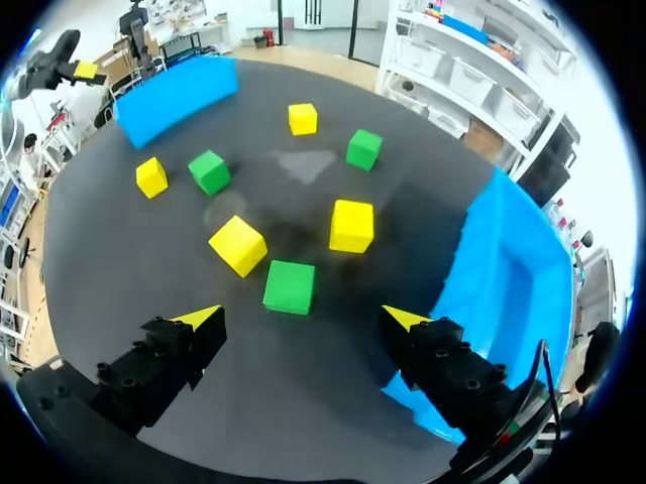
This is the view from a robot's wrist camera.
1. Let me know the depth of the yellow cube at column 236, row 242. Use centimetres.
14.4 centimetres
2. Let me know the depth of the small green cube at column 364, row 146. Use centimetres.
20.2 centimetres
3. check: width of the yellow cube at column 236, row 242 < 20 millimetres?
No
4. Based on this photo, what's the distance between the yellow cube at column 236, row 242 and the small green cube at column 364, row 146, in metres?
0.156 metres
